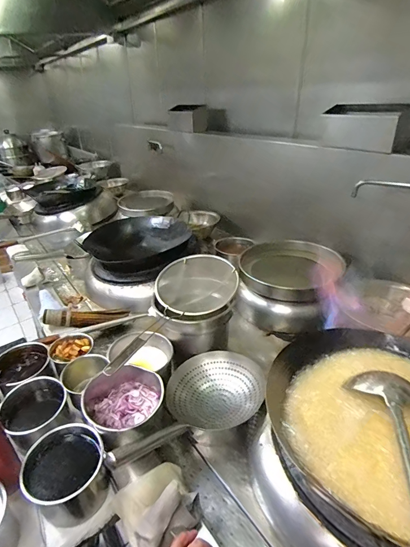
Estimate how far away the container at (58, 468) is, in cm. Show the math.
Opposite edges: (68, 423), (68, 528)
True span ≈ 21.5 cm
Span in the image = 528 - 423 = 105 px
Focal length ≈ 330 px
Depth = focal length · true span / span in the image = 330 · 21.5 / 105 = 67.6 cm
